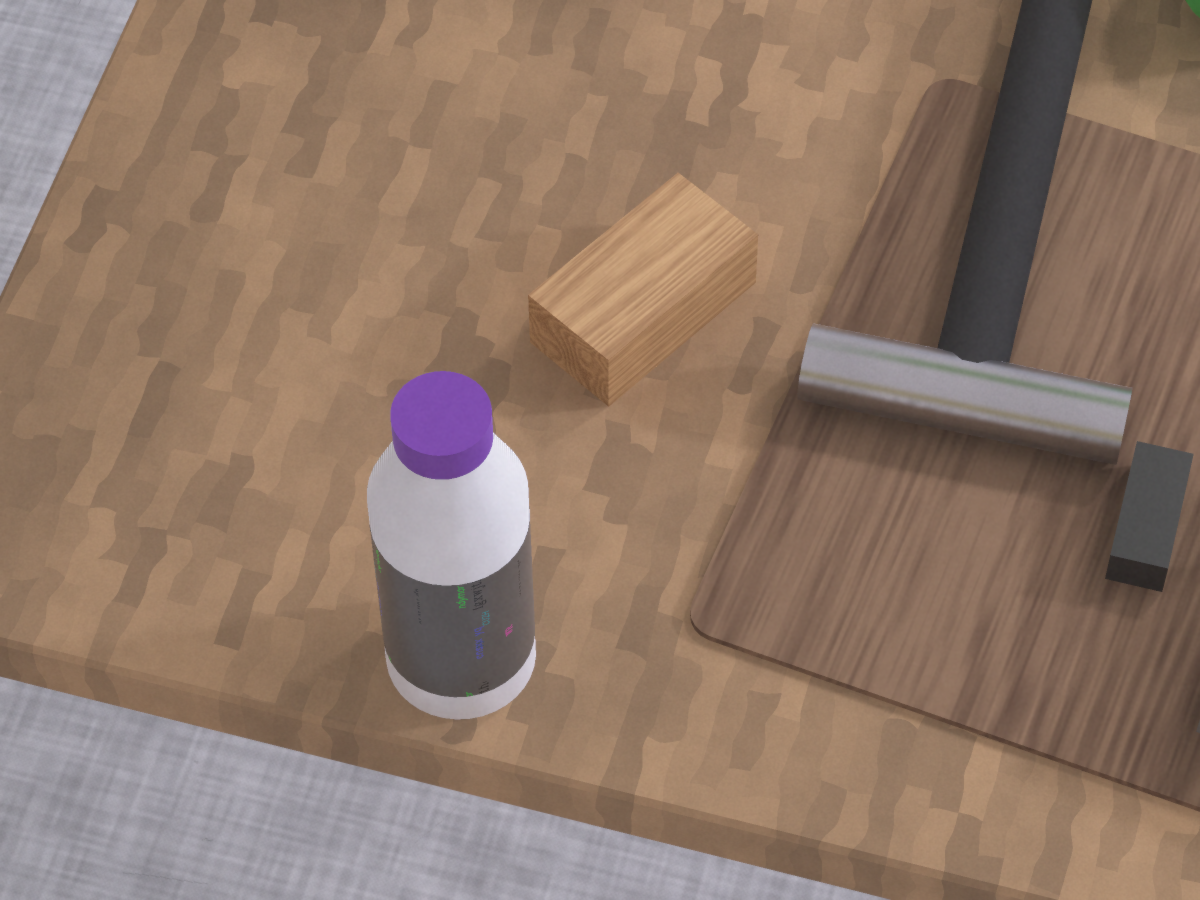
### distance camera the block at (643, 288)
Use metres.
Roughly 1.181 m.

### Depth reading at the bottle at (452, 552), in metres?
Somewhere near 1.038 m.

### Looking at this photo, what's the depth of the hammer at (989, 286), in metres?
Roughly 1.181 m from the viewpoint.

